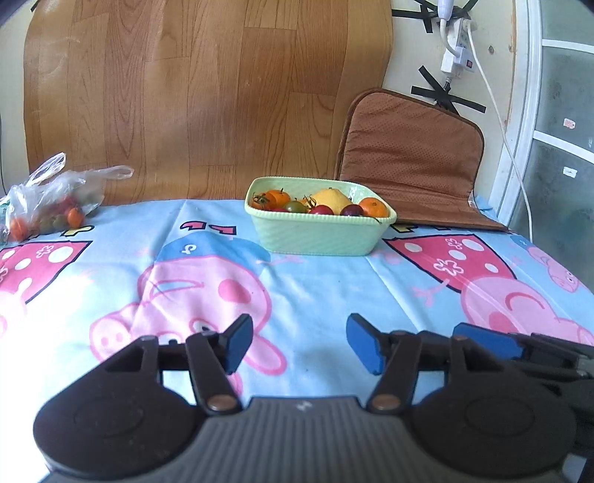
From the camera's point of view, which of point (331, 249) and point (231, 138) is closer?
point (331, 249)

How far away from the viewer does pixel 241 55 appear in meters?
0.362

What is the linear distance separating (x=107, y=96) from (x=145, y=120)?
100mm

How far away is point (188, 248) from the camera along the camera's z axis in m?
0.295

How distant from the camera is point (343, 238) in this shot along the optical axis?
293 millimetres

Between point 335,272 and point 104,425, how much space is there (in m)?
0.253

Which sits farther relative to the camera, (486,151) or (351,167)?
(486,151)

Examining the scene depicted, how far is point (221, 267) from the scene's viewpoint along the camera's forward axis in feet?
0.876

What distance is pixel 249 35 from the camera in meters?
0.344

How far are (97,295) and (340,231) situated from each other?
252mm

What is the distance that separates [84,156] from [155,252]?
0.349m

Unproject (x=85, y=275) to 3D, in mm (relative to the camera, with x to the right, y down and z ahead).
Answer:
(-230, 21, 224)

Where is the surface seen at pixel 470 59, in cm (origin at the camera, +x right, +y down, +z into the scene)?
(33.3, -39.2, 37.3)

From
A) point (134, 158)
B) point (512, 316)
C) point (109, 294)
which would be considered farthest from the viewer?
point (134, 158)

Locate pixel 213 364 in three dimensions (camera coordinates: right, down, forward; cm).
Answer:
(-2.8, 3.4, 7.8)

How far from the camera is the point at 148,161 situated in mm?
437

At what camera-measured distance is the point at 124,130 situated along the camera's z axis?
1.291ft

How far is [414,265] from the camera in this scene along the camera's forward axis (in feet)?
1.013

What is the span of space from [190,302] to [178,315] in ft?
0.066

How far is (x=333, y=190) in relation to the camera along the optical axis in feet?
1.049

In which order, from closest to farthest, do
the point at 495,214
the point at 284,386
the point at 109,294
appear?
the point at 284,386, the point at 109,294, the point at 495,214

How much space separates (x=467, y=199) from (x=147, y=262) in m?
0.670
